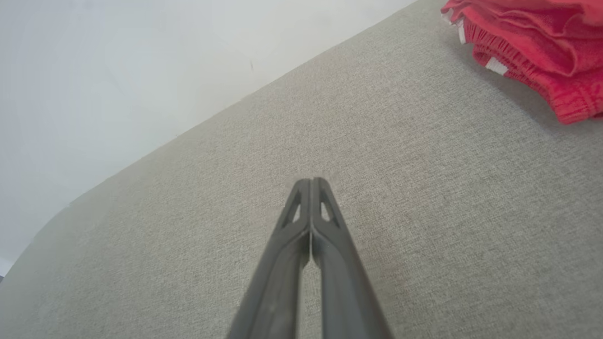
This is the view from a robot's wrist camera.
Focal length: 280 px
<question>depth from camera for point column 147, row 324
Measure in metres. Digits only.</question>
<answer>0.210</answer>
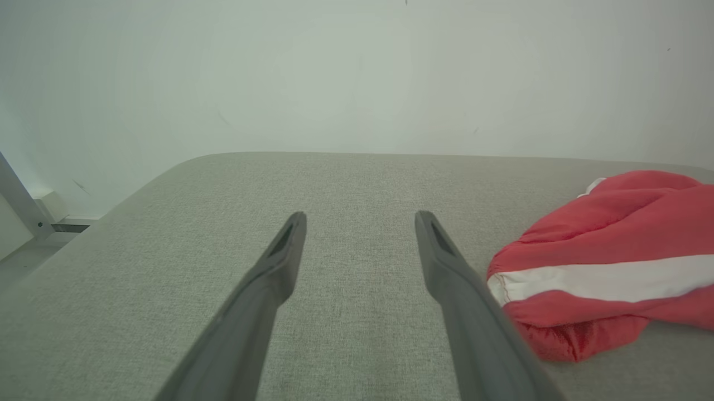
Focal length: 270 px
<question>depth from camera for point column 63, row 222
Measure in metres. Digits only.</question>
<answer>0.788</answer>
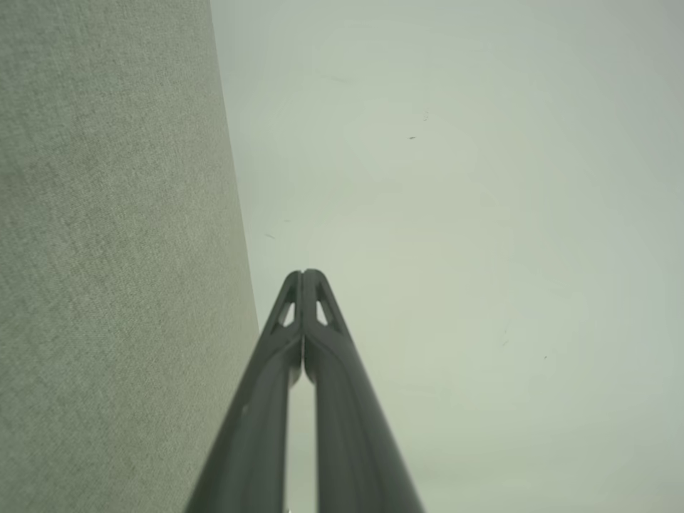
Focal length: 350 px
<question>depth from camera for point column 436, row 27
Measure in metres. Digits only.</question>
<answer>0.457</answer>
